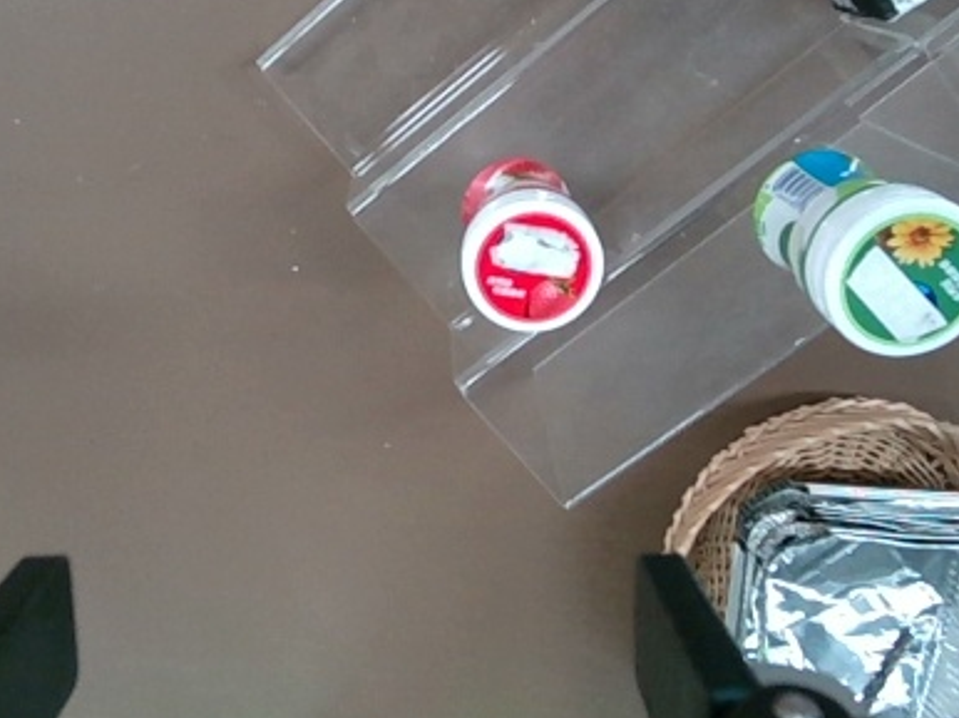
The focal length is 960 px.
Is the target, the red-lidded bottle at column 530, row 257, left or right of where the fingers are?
right
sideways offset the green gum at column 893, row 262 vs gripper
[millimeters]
right by 158
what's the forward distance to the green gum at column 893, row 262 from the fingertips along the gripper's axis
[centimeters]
15.0
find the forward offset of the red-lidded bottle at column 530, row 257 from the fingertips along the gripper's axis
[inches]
8.6
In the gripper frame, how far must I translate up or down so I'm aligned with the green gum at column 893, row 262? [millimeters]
up by 25
